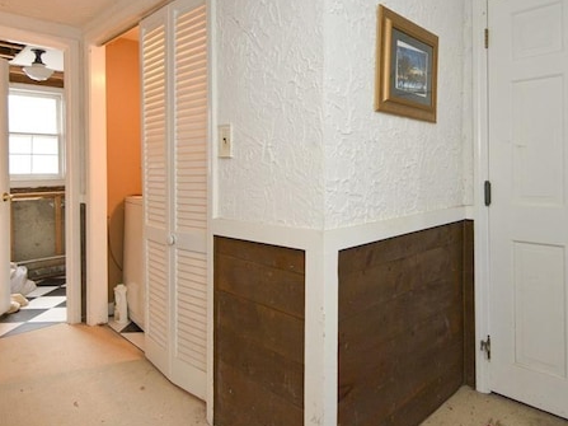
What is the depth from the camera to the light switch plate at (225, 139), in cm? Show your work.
Opposite edges: (225, 123), (225, 158)
Real size parallel to the image plane ~ 14.4 cm
Apparent size = 158 - 123 = 35 px
Focal length ~ 390 px
Distance = focal length * real size / apparent size = 390 * 14.4 / 35 = 160.5 cm
